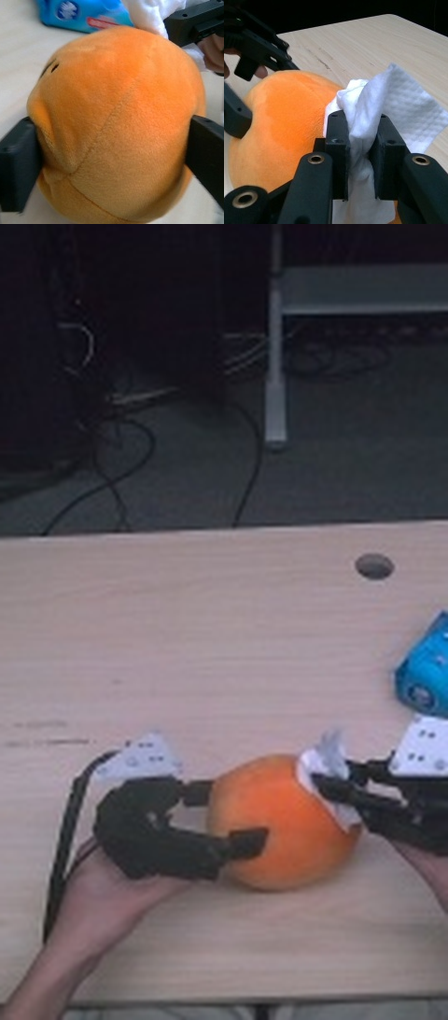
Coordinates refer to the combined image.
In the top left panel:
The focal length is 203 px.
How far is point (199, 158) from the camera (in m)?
0.082
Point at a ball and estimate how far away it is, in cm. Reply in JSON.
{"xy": [118, 121], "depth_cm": 7.4}
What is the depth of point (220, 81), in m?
0.399
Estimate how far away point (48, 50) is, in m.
0.272
